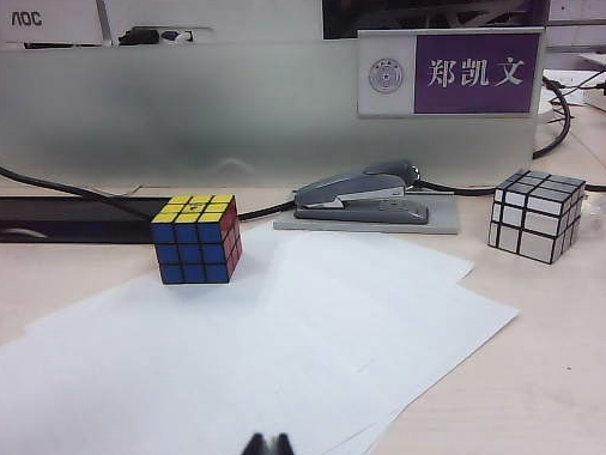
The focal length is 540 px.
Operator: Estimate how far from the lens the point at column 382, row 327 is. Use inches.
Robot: 15.4 inches from the camera.
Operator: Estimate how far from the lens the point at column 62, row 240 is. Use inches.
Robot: 21.7 inches from the camera.
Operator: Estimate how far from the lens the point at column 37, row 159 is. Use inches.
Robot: 27.0 inches from the camera.
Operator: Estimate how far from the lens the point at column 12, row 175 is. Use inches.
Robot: 21.5 inches from the camera.
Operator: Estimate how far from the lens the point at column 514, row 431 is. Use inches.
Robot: 11.7 inches from the camera.
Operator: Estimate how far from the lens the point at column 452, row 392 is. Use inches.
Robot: 12.9 inches from the camera.
